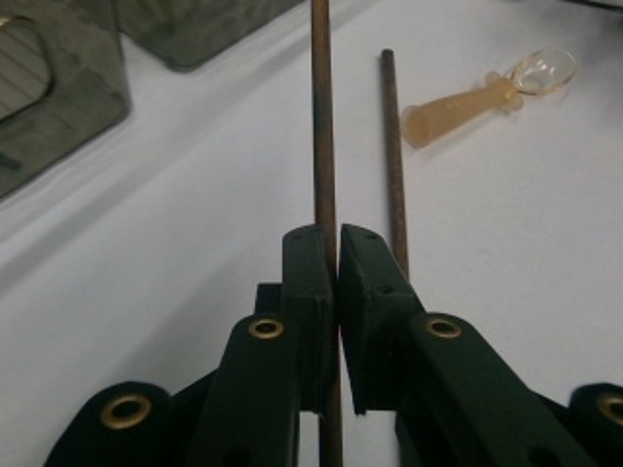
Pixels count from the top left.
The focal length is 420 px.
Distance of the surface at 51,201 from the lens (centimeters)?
15.9 centimeters.
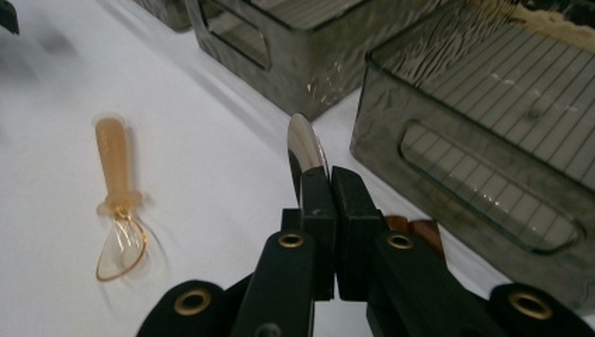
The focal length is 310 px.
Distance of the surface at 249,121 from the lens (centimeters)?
23.2 centimeters.
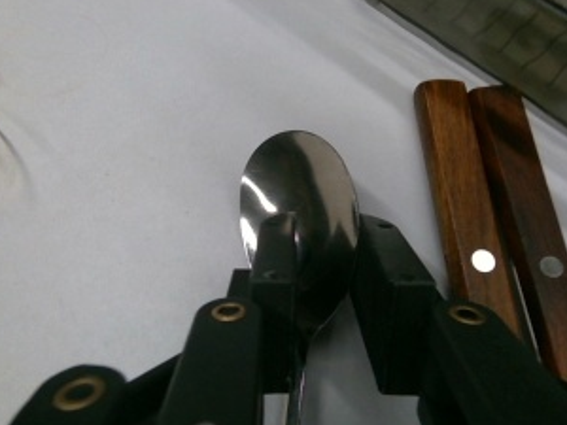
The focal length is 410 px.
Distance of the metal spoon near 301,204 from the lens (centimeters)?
9.2 centimeters.
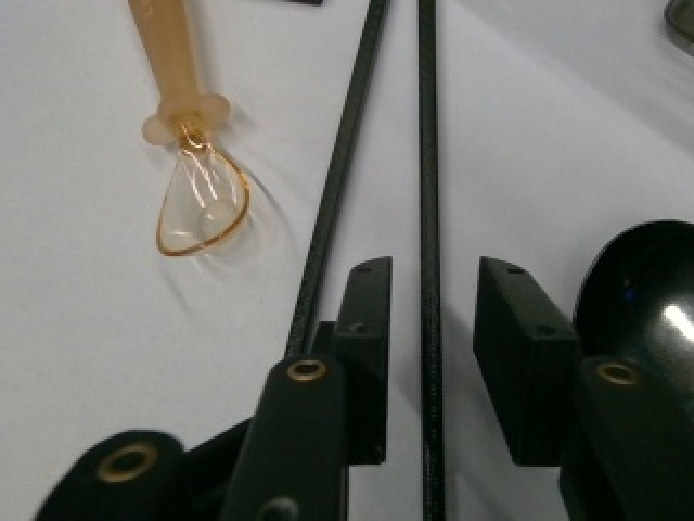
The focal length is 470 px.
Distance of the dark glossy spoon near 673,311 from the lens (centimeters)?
9.5 centimeters.
